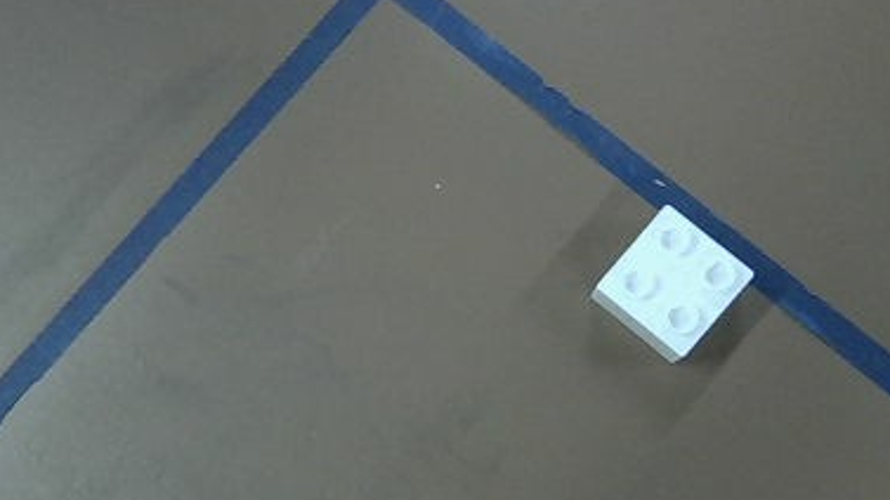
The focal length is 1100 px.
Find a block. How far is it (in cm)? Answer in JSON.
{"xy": [673, 281], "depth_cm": 31.2}
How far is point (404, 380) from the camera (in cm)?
33.5
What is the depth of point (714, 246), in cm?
31.2
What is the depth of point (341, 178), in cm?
34.5
